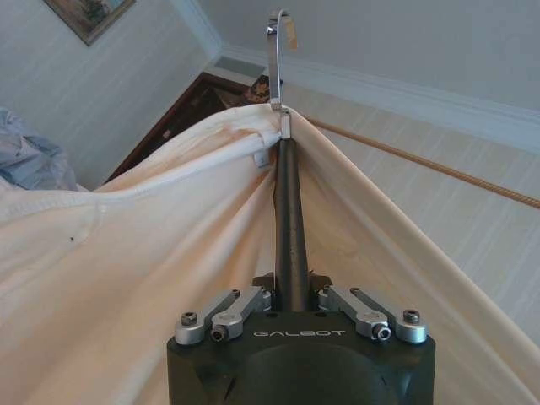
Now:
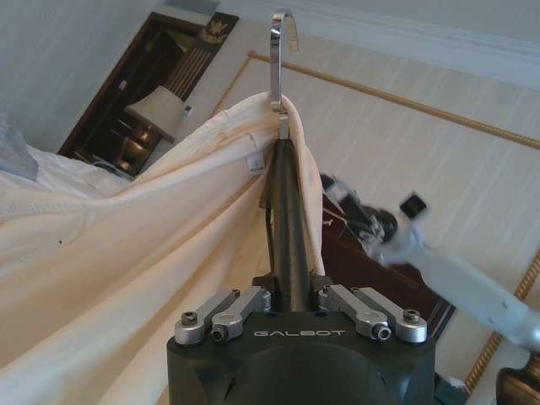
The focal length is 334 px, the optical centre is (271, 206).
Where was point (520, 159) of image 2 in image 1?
out of view
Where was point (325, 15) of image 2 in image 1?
[366, 83]
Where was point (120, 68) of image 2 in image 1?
[166, 119]
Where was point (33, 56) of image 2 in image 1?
[91, 104]
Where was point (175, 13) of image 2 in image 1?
[223, 74]
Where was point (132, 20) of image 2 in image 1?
[184, 78]
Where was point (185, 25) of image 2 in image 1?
[231, 85]
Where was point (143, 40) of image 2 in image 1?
[191, 96]
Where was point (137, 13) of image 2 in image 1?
[189, 72]
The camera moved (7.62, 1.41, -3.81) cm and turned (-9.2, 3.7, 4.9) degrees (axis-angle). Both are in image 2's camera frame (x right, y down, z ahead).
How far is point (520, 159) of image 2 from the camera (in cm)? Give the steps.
Match in image 1: out of view, so can't triangulate
Estimated depth: about 176.1 cm
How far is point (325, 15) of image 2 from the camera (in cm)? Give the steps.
Match in image 1: (366, 83)
Lens distortion: small
Corrected for the turn = (366, 83) rotated by (9.2, -3.7, -4.9) degrees = (336, 13)
Disparity in x = 336 - 325 = 11 px
Pixels from centre = 336 - 271 = 65 px
Depth = (focal length * move right - pixels from centre * move ahead) / disparity = (334 * 7.62 - 65 * (-3.81)) / 11 = (2545.08 - (-247.65)) / 11 = 2792.73 / 11 = 253.9 cm
